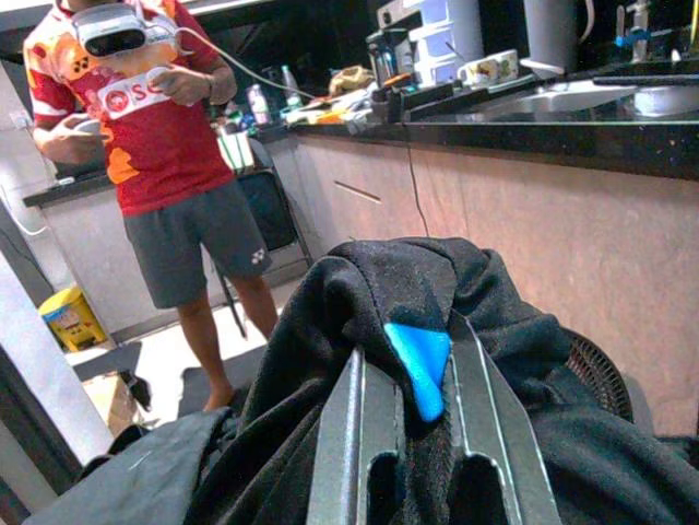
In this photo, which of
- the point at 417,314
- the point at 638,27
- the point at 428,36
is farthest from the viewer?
the point at 428,36

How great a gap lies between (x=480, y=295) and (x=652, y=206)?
0.509 metres

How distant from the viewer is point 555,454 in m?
0.093

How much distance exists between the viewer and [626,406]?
0.561 metres

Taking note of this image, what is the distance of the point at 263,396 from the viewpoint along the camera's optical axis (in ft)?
0.367

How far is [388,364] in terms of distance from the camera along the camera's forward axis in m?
0.079

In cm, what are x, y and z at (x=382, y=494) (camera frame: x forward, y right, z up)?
(6.8, 0.4, -3.6)

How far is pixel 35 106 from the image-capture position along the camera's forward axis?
104.4 cm

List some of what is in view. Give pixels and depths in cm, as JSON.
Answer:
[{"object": "blue tag", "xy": [421, 363], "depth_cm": 7.7}, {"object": "person", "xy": [165, 163], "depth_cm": 112.5}]

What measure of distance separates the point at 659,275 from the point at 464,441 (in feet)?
1.887

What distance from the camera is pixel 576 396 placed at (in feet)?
0.359

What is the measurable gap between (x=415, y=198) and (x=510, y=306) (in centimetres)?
96.4

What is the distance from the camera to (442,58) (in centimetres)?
130.4

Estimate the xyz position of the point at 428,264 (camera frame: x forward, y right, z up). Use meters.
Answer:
(0.106, 0.017, -0.001)

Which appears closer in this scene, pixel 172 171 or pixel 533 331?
pixel 533 331

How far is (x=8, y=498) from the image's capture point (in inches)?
31.57

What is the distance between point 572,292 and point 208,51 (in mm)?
1003
